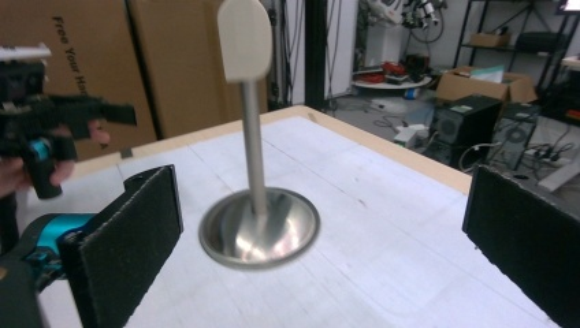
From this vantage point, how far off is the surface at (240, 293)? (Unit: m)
around 0.279 meters

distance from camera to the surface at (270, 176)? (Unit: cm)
around 46.1 centimeters

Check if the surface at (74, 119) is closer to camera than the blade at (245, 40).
no

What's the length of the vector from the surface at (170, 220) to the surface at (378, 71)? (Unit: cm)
around 323.5 centimeters

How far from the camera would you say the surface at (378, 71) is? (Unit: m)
around 3.029 meters

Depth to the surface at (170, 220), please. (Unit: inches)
around 3.4 inches

